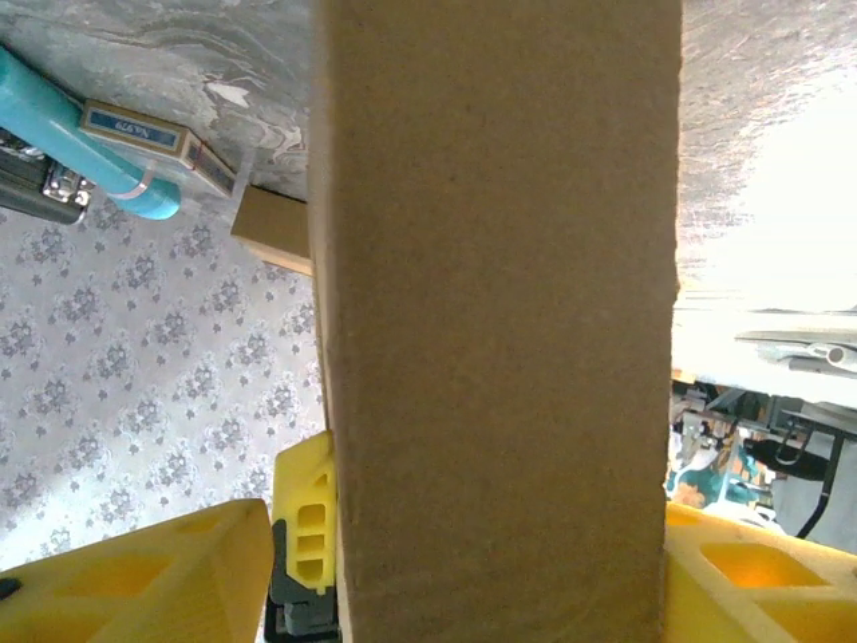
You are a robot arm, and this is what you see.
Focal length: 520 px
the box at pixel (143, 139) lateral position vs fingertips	161 millimeters left
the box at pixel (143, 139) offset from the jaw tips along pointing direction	238 millimeters
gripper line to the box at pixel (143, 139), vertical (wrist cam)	40 millimeters up
